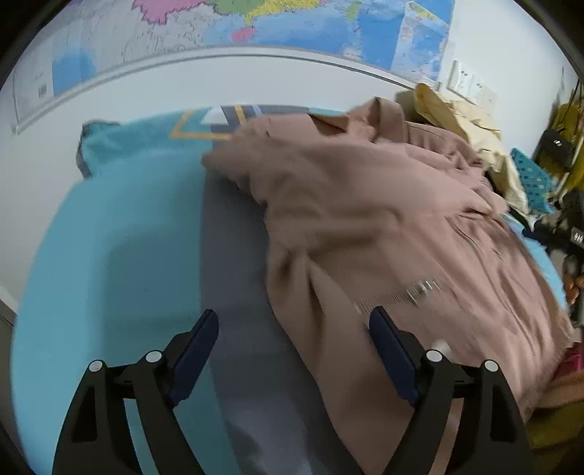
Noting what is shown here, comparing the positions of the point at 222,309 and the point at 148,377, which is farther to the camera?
the point at 222,309

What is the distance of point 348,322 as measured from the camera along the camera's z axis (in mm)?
118

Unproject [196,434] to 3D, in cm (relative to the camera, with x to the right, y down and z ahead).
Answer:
(-5.5, 10.7, 9.3)

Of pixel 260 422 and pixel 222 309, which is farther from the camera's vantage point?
pixel 222 309

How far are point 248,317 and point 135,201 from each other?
0.18 m

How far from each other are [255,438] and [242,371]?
4.4cm

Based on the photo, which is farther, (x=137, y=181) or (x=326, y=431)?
(x=137, y=181)

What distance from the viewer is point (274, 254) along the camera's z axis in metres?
0.16

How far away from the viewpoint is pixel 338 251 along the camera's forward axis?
0.533ft

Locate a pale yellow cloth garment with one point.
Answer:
(471, 124)

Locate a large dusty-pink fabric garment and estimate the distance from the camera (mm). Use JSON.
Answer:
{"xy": [383, 227], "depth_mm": 165}

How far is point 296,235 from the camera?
0.528 feet

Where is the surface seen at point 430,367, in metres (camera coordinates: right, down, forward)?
(0.050, 0.040, 0.062)

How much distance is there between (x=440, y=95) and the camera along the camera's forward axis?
339 millimetres

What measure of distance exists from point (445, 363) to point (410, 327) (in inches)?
2.77

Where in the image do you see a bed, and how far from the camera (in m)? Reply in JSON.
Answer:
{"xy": [120, 234], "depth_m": 0.172}

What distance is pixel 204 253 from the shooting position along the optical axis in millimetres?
174

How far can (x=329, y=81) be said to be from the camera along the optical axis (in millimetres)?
318

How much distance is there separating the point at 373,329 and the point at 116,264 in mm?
198

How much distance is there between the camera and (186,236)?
182mm
